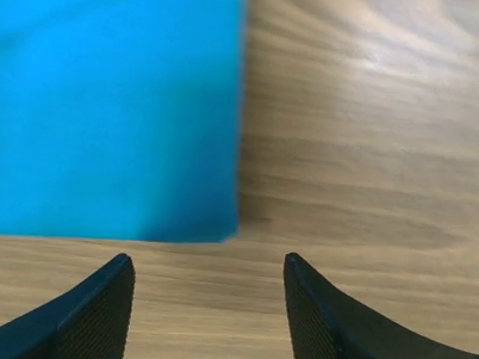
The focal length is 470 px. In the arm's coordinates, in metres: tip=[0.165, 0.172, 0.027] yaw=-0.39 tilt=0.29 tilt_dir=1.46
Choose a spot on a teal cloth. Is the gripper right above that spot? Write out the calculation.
Teal cloth: at (43, 65)
Spot straight below the gripper: (211, 234)
Error right in the picture ≈ -0.046 m
Error up in the picture ≈ 0.059 m
Picture right, in the arm's axes = (cos(yaw), sin(yaw)) = (cos(-0.39), sin(-0.39)) = (0.925, -0.380)
Picture up, in the arm's axes = (-sin(yaw), cos(yaw)) = (0.380, 0.925)
Move = error right × picture right + error up × picture up = -0.046 × (0.925, -0.380) + 0.059 × (0.380, 0.925) = (-0.020, 0.072) m
Goal = tip + move = (0.165, 0.172) + (-0.020, 0.072) = (0.145, 0.244) m
Distance to move = √((-0.020)² + 0.072²) = 0.075 m
Lined up (within 0.02 m)? 0.075 ≥ 0.02, so no
